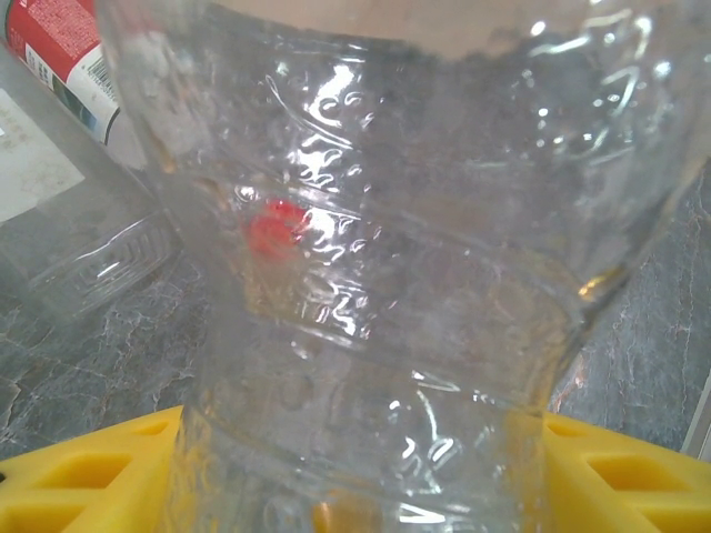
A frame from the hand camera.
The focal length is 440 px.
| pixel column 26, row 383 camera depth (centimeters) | 19.4 |
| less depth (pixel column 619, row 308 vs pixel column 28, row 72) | pixel column 28, row 72 |
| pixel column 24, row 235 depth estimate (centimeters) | 22.3 |
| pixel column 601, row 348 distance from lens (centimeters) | 29.1 |
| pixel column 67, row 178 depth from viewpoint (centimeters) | 24.3 |
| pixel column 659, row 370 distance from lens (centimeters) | 29.7 |
